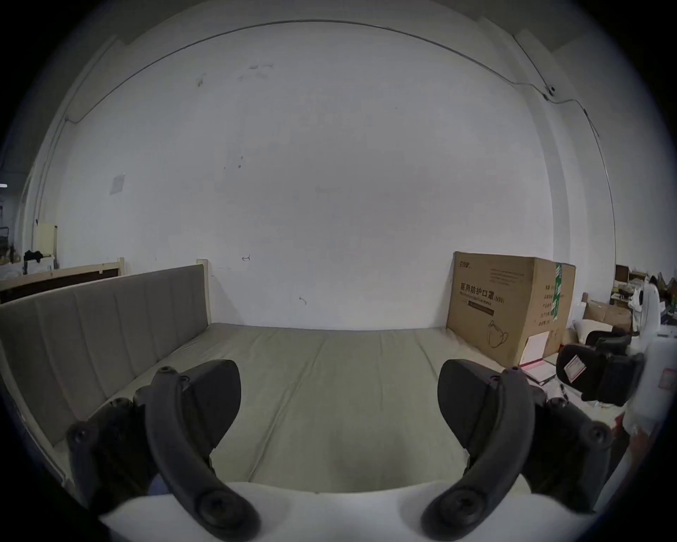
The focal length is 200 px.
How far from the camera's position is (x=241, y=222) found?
1022mm

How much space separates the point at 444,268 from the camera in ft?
3.750

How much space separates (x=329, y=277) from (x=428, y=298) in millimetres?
620

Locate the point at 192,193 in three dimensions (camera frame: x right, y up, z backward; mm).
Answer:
(-909, 490, -970)

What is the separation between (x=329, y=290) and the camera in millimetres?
1103

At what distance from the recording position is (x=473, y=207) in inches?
43.26

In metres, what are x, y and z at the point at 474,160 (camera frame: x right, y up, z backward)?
(0.954, 0.781, -1.054)

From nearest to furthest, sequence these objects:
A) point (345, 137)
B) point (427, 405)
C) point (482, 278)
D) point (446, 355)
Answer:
point (427, 405)
point (446, 355)
point (482, 278)
point (345, 137)

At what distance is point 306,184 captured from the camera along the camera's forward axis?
1.027 m

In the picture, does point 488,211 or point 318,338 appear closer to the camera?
point 318,338

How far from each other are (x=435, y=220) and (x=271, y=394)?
1.200 metres

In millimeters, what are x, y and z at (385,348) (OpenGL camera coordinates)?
(220, -362, -885)

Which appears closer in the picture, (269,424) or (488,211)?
(269,424)

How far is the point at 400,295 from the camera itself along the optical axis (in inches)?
44.83

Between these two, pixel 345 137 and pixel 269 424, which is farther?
pixel 345 137

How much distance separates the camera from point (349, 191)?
1.049m

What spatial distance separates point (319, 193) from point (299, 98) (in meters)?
0.701

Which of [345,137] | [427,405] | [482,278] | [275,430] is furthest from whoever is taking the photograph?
[345,137]

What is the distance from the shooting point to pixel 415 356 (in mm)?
809

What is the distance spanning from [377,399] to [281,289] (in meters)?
0.761

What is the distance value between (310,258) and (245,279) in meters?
0.392

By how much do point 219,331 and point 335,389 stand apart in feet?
2.431

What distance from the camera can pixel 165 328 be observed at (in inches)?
24.41
